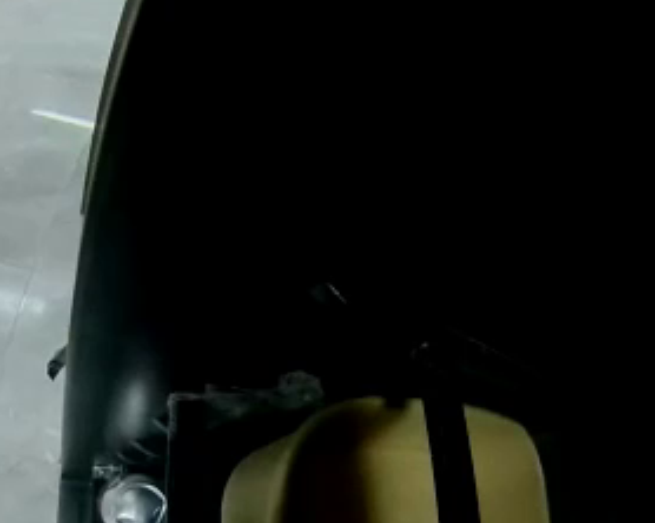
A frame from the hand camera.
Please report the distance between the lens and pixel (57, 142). 89.1 cm.
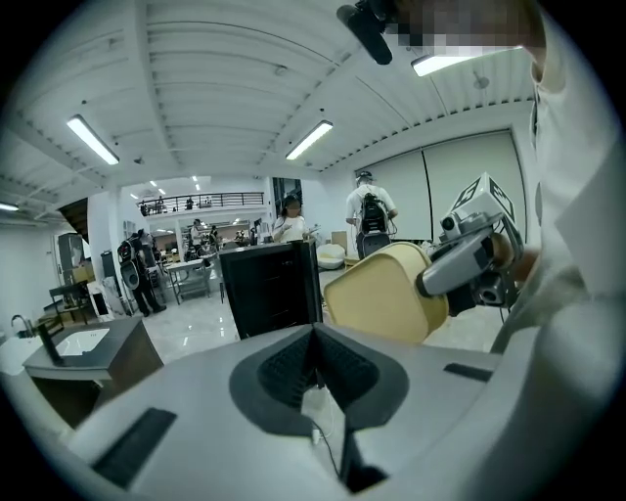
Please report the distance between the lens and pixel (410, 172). 260.6 cm.
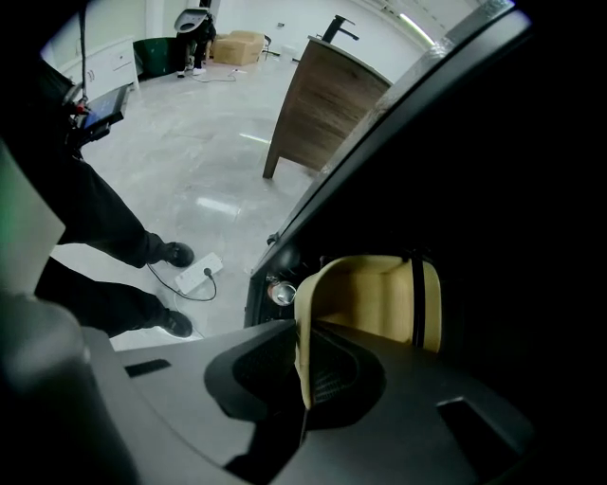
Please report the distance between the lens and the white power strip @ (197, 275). 59.7 cm.
